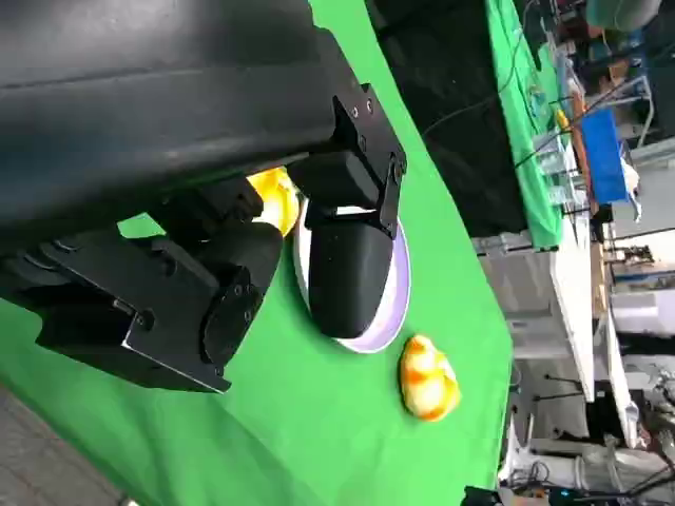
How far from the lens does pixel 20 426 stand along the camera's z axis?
0.73 metres

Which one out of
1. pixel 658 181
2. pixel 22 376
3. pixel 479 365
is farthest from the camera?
pixel 658 181

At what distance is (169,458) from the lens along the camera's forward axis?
262mm

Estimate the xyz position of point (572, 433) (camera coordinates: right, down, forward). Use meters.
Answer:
(1.215, 0.957, 2.183)

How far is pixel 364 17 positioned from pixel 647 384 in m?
2.48

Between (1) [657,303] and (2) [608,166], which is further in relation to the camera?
(1) [657,303]

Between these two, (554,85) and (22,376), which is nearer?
(22,376)

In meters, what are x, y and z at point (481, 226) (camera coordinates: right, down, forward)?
(0.382, -0.079, 1.150)

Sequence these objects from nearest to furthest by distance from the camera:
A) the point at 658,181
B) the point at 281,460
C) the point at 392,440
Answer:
the point at 281,460 → the point at 392,440 → the point at 658,181

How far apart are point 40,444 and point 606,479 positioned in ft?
6.57

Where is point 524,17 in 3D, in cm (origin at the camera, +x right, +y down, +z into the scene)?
(47.1, -61.9, 106.7)

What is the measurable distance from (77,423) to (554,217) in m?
1.13

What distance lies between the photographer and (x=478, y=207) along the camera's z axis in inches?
43.98

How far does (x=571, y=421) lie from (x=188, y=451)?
2457 millimetres

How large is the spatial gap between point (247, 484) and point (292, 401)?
7.3 centimetres

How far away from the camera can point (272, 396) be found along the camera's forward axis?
339mm

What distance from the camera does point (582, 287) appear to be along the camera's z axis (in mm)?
1456

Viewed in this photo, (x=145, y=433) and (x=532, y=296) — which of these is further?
(x=532, y=296)

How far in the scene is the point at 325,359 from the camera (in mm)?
399

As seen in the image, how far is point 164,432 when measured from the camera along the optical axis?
0.26 meters

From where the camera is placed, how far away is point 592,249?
1.83m

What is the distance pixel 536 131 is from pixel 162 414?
1.07 m

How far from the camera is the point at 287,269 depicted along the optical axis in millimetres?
379
